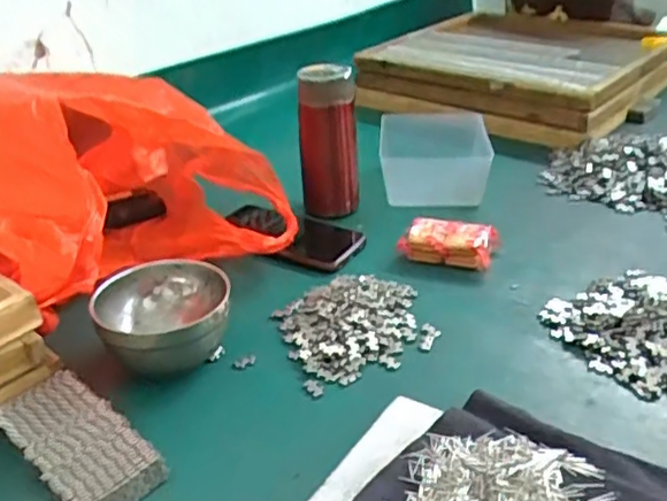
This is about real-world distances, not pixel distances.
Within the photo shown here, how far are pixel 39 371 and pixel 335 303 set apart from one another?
242mm

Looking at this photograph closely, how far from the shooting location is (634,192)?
76.0 cm

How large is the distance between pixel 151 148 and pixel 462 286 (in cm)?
33.2

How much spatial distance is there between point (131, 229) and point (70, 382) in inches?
10.13

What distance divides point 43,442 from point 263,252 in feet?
0.853

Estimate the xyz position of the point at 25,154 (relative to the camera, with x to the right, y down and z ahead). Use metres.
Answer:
(-0.234, -0.073, 0.523)

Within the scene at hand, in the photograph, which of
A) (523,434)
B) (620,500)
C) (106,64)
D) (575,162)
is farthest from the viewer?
(106,64)

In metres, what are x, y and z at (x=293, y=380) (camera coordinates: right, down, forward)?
(-0.031, 0.103, 0.543)

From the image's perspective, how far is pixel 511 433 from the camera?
18.08 inches

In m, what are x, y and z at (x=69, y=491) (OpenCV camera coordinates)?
(-0.166, 0.151, 0.432)

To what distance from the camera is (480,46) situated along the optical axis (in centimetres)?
100.8

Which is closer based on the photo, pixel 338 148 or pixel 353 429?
pixel 353 429

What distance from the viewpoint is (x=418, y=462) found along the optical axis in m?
0.442

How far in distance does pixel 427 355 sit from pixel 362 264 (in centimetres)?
15.6

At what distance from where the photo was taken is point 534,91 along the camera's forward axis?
876 millimetres

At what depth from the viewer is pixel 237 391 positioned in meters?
0.545

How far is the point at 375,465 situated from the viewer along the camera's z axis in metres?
0.446

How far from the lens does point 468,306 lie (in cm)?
62.3

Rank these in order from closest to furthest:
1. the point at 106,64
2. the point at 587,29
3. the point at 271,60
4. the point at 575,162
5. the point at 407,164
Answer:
the point at 407,164 → the point at 575,162 → the point at 587,29 → the point at 271,60 → the point at 106,64

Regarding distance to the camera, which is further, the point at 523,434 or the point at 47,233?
the point at 47,233

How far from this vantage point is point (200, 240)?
0.669 metres

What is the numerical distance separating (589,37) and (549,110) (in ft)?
0.664
